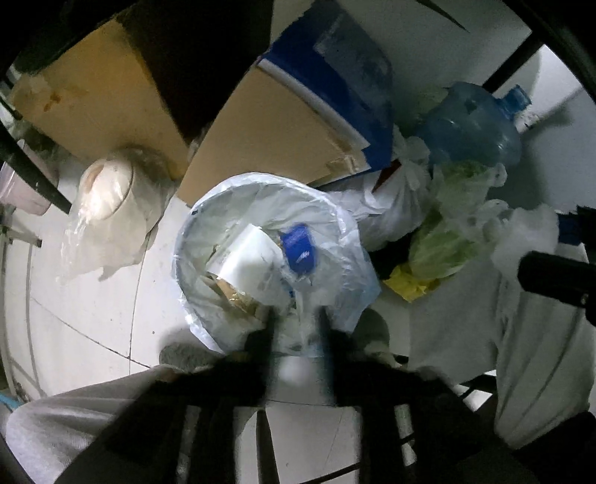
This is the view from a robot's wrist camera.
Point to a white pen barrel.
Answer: There isn't a white pen barrel in this view.
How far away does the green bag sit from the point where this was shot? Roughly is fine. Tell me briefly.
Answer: It's about 0.33 metres away.
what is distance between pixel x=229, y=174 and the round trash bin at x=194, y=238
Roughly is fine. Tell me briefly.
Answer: The distance is about 0.11 metres.
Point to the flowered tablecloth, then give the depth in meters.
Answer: I can't tell, because I don't see any flowered tablecloth.
